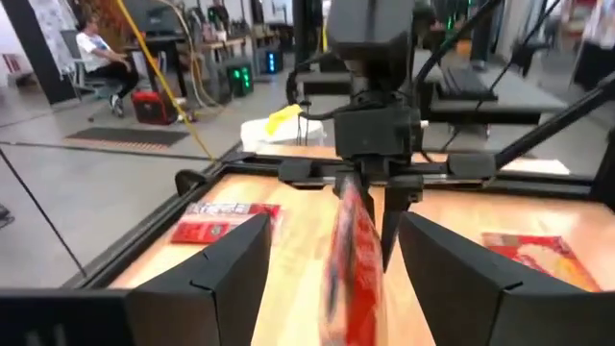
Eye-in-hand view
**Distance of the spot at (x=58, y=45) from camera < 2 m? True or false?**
false

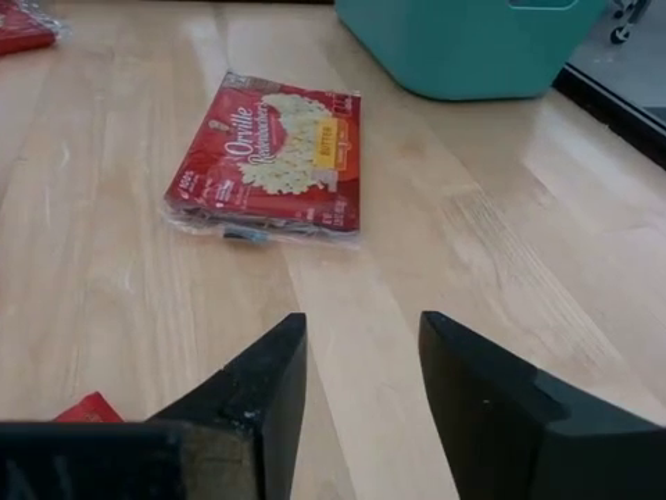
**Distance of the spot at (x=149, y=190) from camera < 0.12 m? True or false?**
false

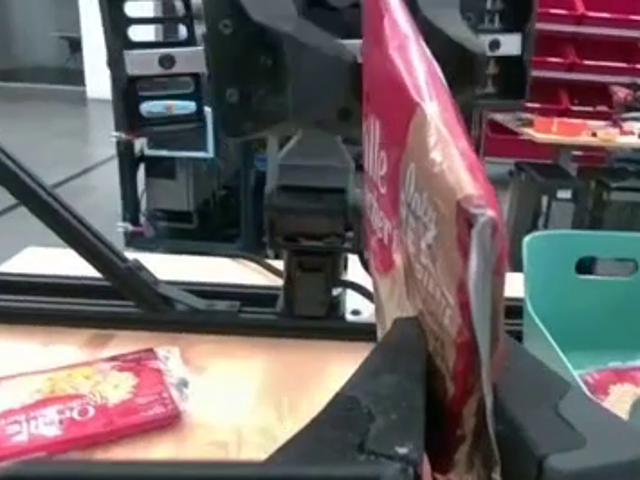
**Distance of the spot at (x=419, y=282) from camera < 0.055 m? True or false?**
false

